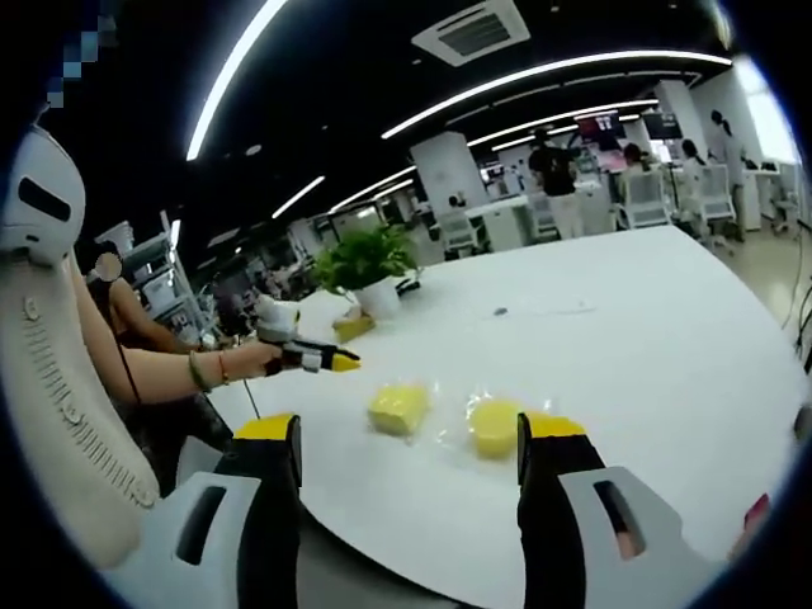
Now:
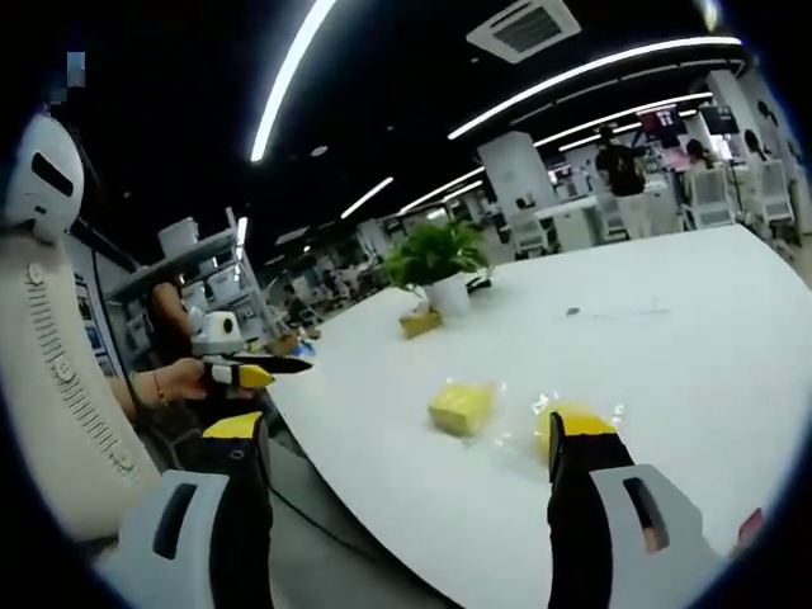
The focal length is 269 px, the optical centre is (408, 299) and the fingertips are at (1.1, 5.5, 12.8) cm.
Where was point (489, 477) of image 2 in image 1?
[432, 475]
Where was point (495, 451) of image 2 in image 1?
[434, 448]
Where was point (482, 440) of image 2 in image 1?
[421, 439]
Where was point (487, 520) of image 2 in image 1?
[437, 513]
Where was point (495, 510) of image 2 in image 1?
[443, 503]
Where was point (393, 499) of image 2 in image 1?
[346, 500]
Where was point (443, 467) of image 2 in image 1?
[387, 466]
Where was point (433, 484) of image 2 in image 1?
[380, 482]
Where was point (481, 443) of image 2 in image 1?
[420, 441]
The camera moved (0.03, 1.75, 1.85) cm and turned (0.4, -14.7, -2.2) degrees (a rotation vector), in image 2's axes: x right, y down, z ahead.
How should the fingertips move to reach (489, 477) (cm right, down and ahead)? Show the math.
In image 1: (432, 475)
Lens distortion: too large to triangulate
Estimated depth: about 26.4 cm
Right of the camera: about 9.9 cm
Down from the camera: about 21.7 cm
From the fingertips = (right, down, depth) - fingertips = (9.9, 21.7, 26.4) - (1.1, 5.5, 12.8) = (8.8, 16.2, 13.6) cm
Between the fingers? no
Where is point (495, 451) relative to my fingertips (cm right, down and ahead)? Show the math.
In image 1: (434, 448)
Lens distortion: too large to triangulate
Estimated depth: about 30.2 cm
Right of the camera: about 11.6 cm
Down from the camera: about 20.1 cm
From the fingertips = (right, down, depth) - fingertips = (11.6, 20.1, 30.2) - (1.1, 5.5, 12.8) = (10.5, 14.6, 17.4) cm
Between the fingers? no
